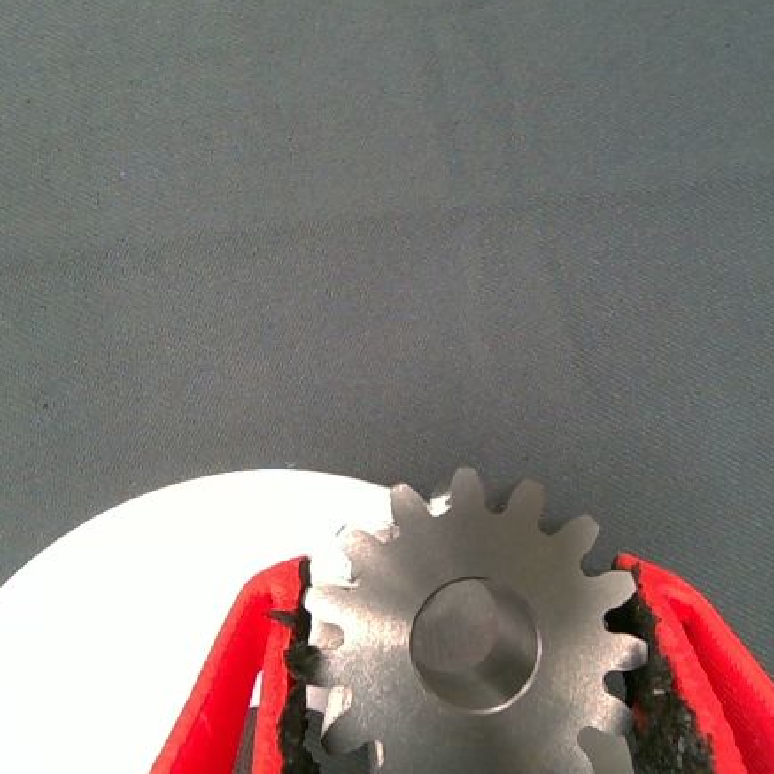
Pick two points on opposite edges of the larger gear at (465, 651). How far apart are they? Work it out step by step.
True span: about 3.4 cm
Edges: (317, 671), (612, 633)
Span in pixels = sqrt((612 - 317)^2 + (671 - 633)^2) = 297 px
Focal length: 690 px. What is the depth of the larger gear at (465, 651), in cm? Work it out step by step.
Distance from the camera = focal length * true span / span in pixels = 690 * 3.4 / 297 = 7.9 cm
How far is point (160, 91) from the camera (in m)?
0.156
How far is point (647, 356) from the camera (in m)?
0.156
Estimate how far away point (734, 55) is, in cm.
17.4
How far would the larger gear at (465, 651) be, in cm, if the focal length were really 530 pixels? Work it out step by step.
Distance from the camera = focal length * true span / span in pixels = 530 * 3.4 / 297 = 6.1 cm
